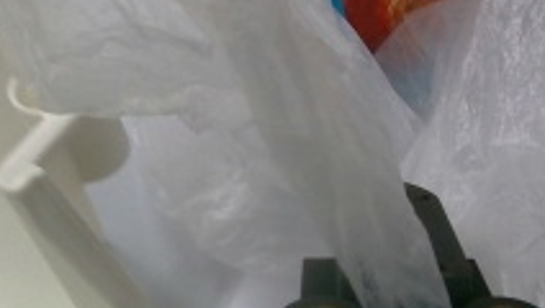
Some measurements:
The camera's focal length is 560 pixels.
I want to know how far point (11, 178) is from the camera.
Approximately 4.2 inches.
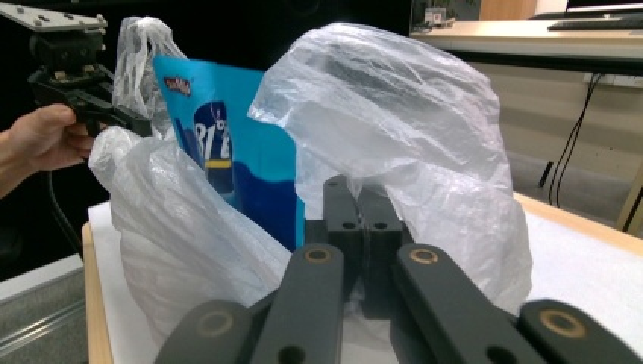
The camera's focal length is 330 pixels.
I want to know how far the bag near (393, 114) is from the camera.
Approximately 5.4 inches.
